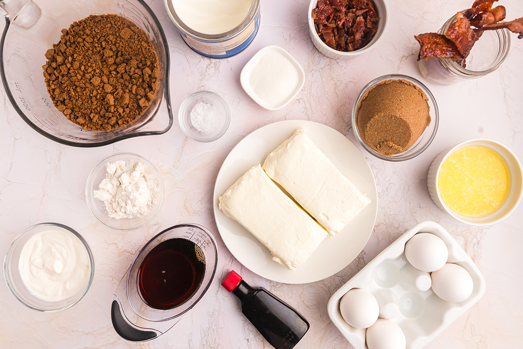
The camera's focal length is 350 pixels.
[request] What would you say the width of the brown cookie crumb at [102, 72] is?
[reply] 4.3 inches
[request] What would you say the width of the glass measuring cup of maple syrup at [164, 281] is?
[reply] 3.1 inches
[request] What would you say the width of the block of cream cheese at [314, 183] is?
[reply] 2.1 inches
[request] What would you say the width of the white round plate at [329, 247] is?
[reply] 7.0 inches
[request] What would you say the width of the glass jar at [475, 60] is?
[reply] 2.8 inches
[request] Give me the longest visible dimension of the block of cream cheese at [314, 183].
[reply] 4.2 inches
